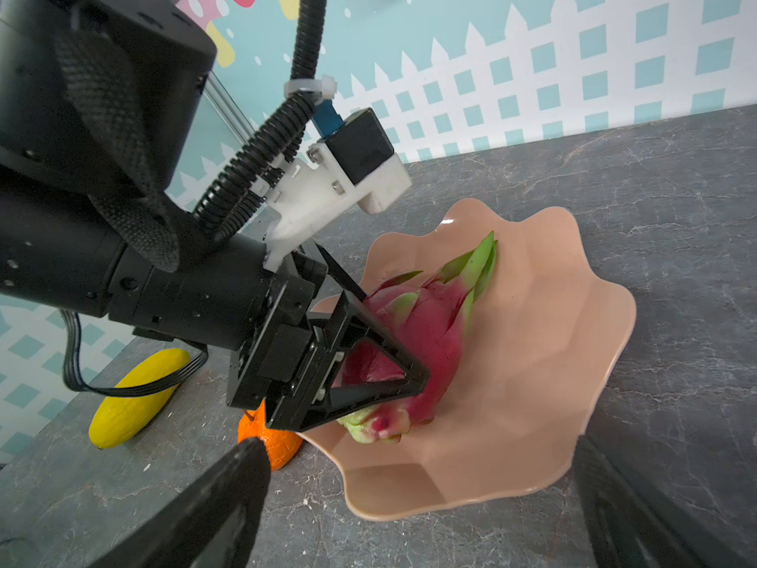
If a divider is placed between the larger orange @ (282, 442) and the dragon fruit @ (424, 313), on which side of it in the image does the larger orange @ (282, 442) end up, left or right?
1: right
2: left
Answer:
2: left
Would moving the larger orange @ (282, 442) rightward in the camera view bring it horizontally closer to the dragon fruit @ (424, 313)?
1: no
2: yes
Answer:
2: yes
Which side should I shove the fruit bowl @ (551, 325) from, right or left, so it slides out of the frame across the closer side edge?
1: right
2: left
Answer:
2: left
Could the gripper sweep through the whole right half of the photo and hit the part of the fruit bowl @ (551, 325)?
1: no
2: yes
Answer:
2: yes
